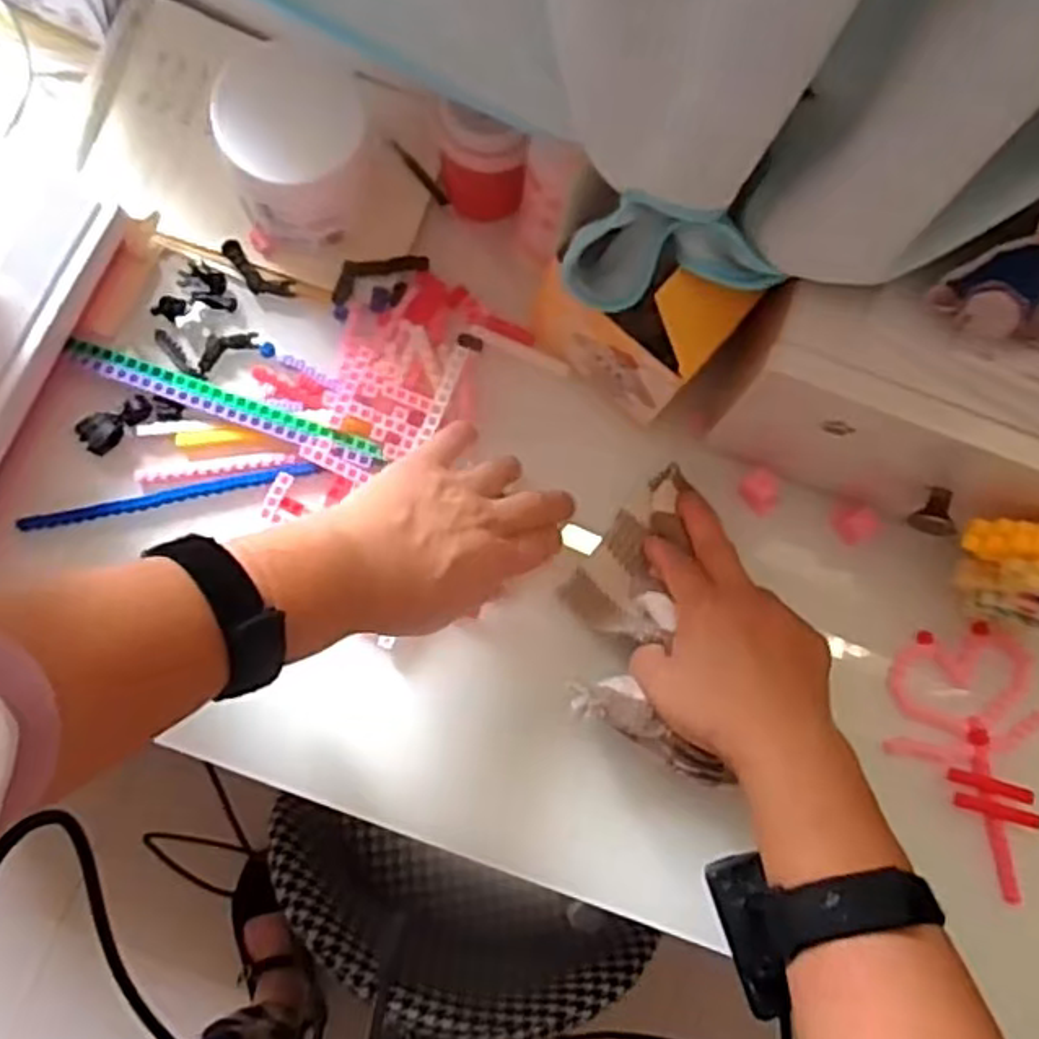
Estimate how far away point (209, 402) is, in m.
0.500
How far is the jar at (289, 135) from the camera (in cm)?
49.4
